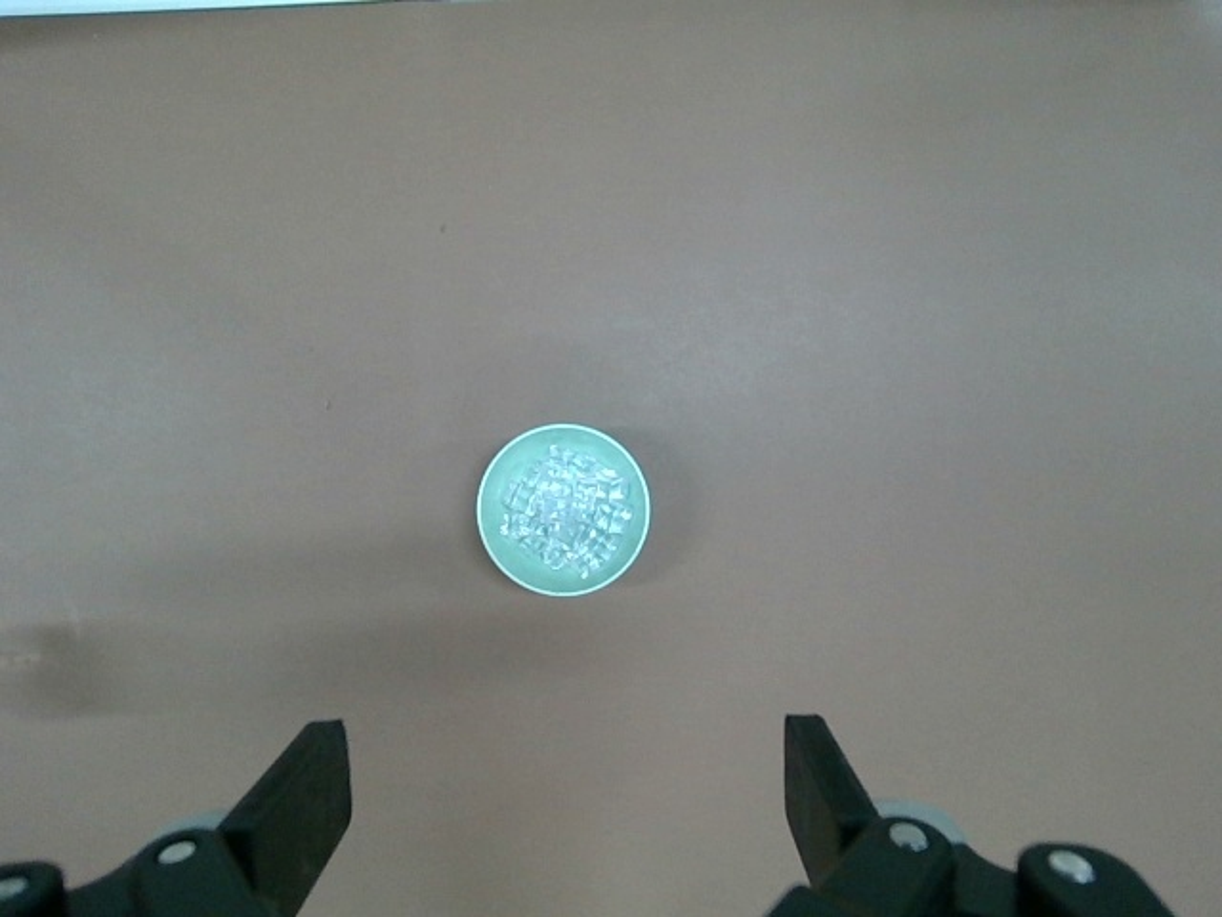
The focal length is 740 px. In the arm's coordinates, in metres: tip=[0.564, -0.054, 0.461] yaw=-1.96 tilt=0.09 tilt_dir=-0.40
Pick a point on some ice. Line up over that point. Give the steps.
Ice: at (566, 505)
Spot straight below the gripper: (597, 519)
Error right in the image ≈ -0.026 m
Error up in the image ≈ 0.012 m
Image right, in the arm's axes = (cos(yaw), sin(yaw)) = (cos(-1.96), sin(-1.96)) = (-0.379, -0.925)
Image up, in the arm's axes = (-sin(yaw), cos(yaw)) = (0.925, -0.379)
Move = error right * image right + error up * image up = -0.026 * (-0.379, -0.925) + 0.012 * (0.925, -0.379) = (0.021, 0.020) m
Target = tip + move = (0.564, -0.054) + (0.021, 0.020) = (0.585, -0.034) m
Length of the move = sqrt(0.021^2 + 0.020^2) = 0.029 m
Lined up already (within 0.02 m)? 0.029 >= 0.02, so no
